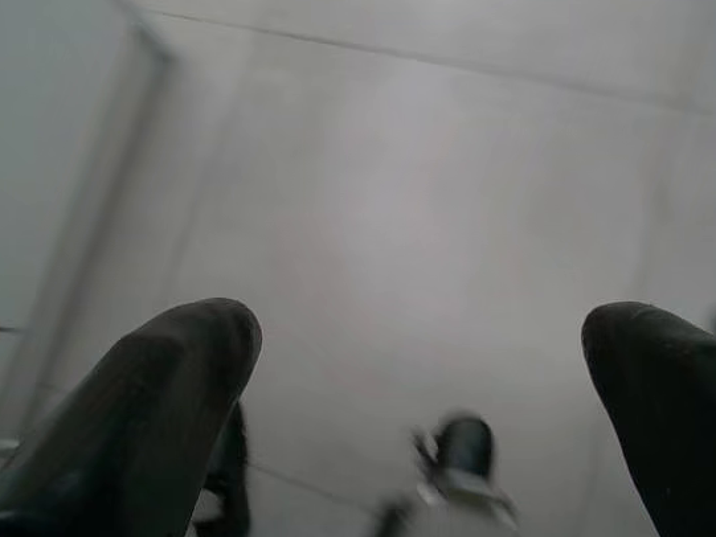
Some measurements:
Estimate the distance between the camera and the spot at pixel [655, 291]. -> About 0.603 metres.
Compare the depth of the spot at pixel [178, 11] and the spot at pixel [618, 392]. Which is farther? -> The spot at pixel [178, 11].
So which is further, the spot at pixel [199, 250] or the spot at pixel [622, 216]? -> The spot at pixel [199, 250].
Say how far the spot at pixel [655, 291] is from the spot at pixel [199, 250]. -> About 0.578 metres.
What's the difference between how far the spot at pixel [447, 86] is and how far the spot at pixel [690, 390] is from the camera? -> About 0.614 metres.
